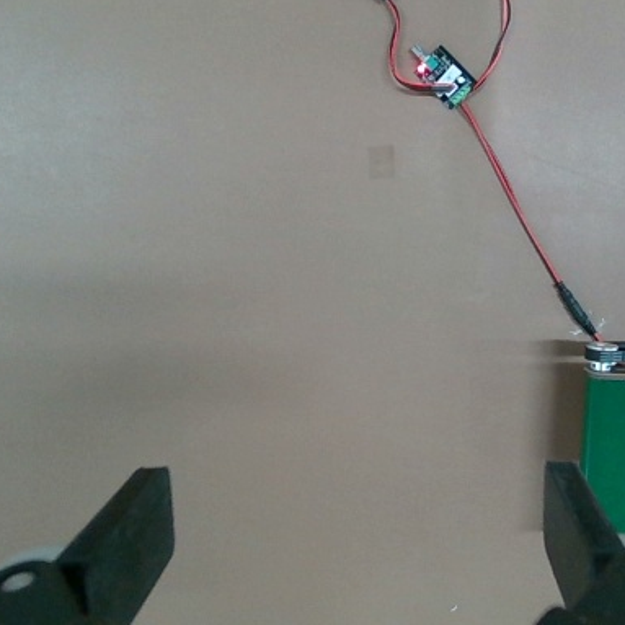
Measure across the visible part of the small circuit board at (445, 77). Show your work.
Actual span ~ 6.6 cm
Edges: (414, 46), (465, 97)
Apparent span = sqrt((465 - 414)**2 + (97 - 46)**2) = 72 px
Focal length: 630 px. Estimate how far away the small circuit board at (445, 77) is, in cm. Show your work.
Depth = focal length * actual span / apparent span = 630 * 6.6 / 72 = 57.8 cm
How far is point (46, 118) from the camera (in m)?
0.560
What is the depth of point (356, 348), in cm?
59.1
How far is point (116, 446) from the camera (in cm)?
58.2
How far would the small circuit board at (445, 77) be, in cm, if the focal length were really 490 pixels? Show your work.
Depth = focal length * actual span / apparent span = 490 * 6.6 / 72 = 44.9 cm
